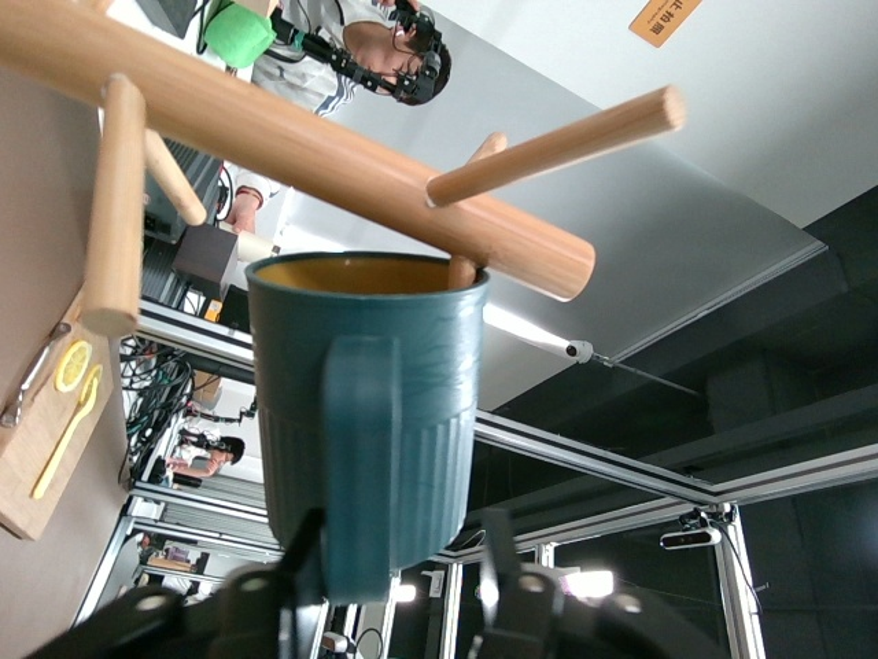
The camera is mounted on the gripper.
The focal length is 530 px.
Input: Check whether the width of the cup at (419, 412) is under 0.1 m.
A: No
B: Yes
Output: B
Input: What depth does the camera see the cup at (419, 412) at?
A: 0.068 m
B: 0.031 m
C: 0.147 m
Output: C
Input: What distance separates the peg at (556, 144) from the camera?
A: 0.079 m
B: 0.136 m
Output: B
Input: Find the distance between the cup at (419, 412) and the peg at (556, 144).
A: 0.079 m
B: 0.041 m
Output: A
